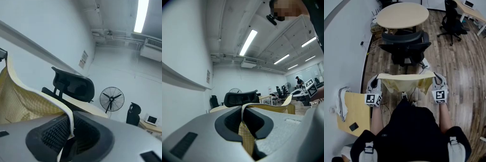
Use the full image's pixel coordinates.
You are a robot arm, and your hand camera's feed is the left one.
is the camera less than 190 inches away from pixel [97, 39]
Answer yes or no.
Yes.

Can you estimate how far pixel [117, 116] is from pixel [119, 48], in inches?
104.9 inches.

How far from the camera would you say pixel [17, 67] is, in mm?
926 millimeters.

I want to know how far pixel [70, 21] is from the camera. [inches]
54.9 inches.

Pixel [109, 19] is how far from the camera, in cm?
180.5 centimeters.

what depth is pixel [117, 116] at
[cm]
235.1 centimeters.

